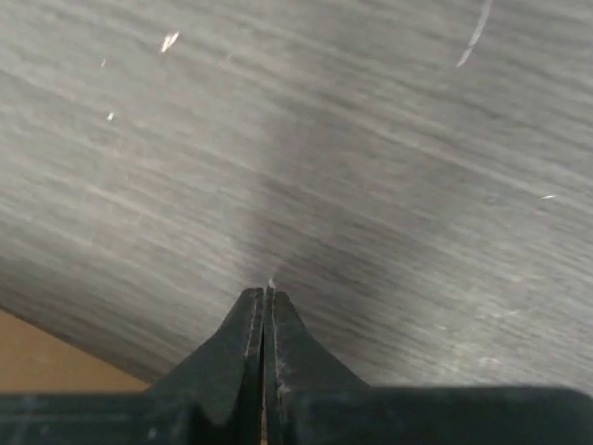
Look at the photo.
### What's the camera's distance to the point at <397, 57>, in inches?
5.5

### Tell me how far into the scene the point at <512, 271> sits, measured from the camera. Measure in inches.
5.8

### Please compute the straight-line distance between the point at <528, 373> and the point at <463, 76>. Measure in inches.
3.4

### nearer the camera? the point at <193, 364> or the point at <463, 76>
point at <193, 364>

